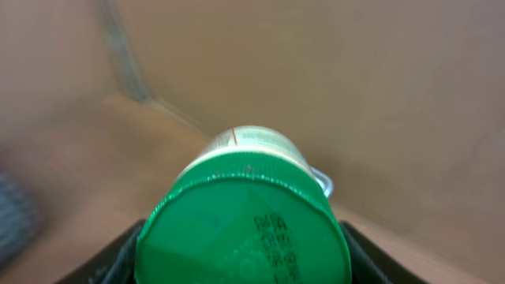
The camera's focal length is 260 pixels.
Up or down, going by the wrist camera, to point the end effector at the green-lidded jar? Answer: Camera frame says up.
